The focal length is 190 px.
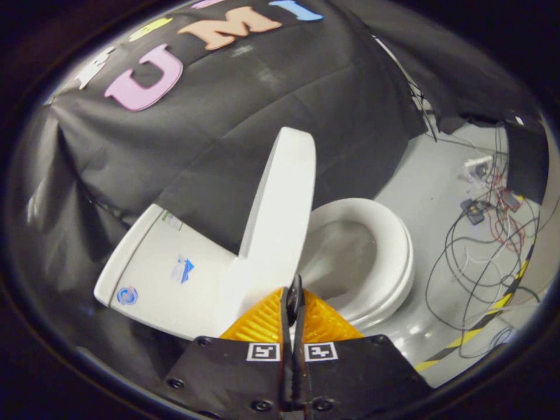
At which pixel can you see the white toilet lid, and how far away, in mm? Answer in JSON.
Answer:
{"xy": [280, 205], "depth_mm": 132}

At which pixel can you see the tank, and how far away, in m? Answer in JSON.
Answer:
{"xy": [161, 274], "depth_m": 0.334}

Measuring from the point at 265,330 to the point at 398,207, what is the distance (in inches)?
33.93

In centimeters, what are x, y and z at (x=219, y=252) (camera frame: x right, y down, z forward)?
(-17.7, 14.1, 52.5)

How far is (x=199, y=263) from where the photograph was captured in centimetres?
44.4

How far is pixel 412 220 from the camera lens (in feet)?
2.167

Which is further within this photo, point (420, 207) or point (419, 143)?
point (419, 143)

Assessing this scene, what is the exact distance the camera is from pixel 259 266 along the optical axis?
0.420 ft

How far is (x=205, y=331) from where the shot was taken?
1.023 ft

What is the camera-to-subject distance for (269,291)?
12.7cm

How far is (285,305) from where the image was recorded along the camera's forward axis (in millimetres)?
105

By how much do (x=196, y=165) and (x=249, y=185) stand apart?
0.212 meters

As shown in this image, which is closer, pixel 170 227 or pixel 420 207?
pixel 170 227

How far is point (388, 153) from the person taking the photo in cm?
77.6

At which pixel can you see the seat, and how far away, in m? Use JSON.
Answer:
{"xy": [383, 256], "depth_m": 0.259}

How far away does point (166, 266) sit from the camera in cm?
35.8

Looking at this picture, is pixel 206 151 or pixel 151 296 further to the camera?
pixel 206 151

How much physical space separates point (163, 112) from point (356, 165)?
0.805m

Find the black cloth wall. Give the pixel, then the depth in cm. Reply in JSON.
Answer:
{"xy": [266, 105], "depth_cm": 56.8}

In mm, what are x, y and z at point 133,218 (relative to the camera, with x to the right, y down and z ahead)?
(-561, 29, 573)

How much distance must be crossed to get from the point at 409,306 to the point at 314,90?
951 millimetres

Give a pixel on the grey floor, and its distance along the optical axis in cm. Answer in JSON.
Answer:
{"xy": [430, 205], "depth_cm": 63.6}
